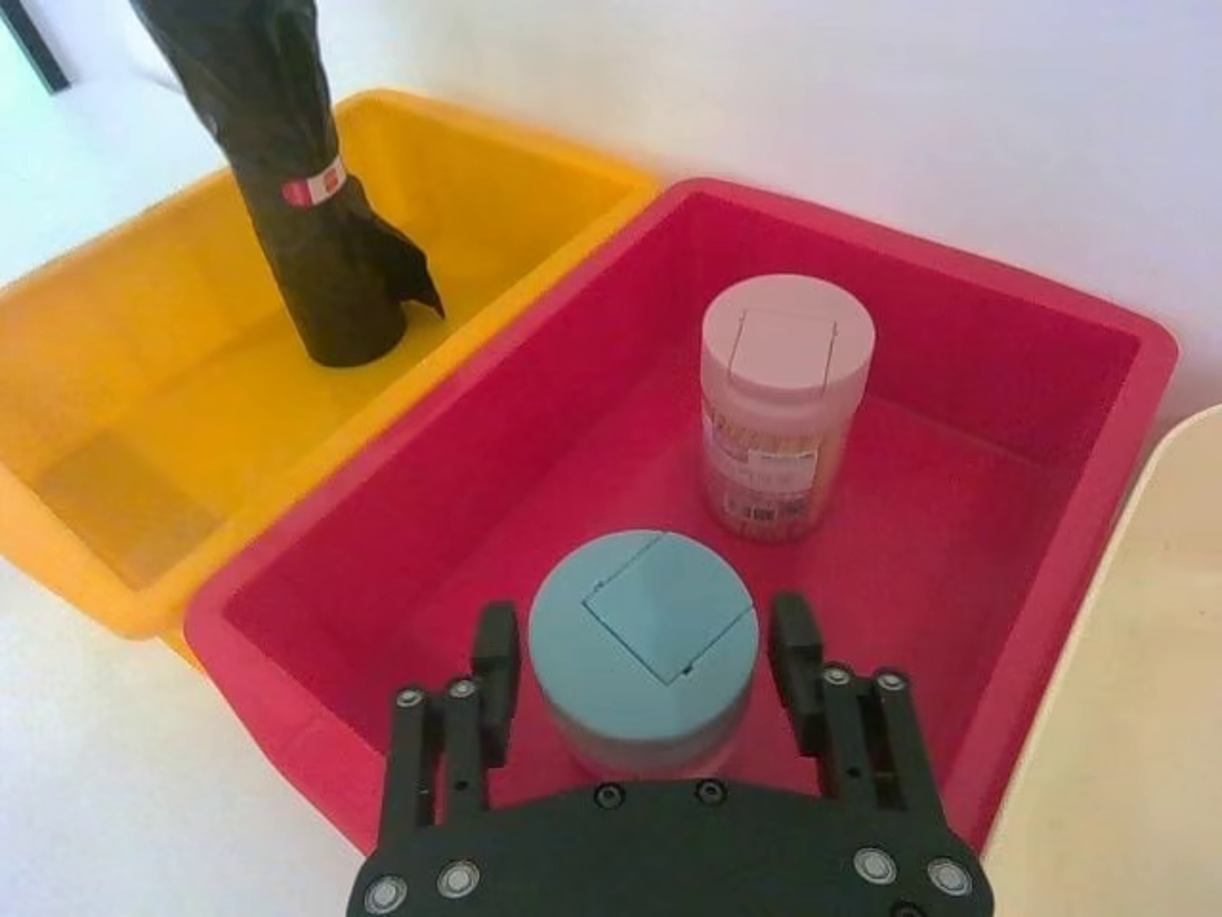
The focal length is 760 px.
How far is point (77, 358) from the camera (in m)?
0.307
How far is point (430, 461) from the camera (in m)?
0.228
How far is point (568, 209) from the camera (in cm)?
32.7
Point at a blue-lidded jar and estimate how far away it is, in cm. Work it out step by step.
Position in the image: (638, 648)
Edge pixels: (644, 530), (644, 761)
Size in the image = 761 − 530 = 231 px
Real size ≈ 5.0 cm
Distance = focal length × real size / size in the image = 760 × 5.0 / 231 = 16.5 cm
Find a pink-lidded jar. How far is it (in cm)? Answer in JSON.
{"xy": [781, 404], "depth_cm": 20.7}
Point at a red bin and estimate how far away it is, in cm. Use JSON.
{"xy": [953, 575], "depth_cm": 24.8}
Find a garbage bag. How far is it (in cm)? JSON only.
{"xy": [287, 174], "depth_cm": 26.5}
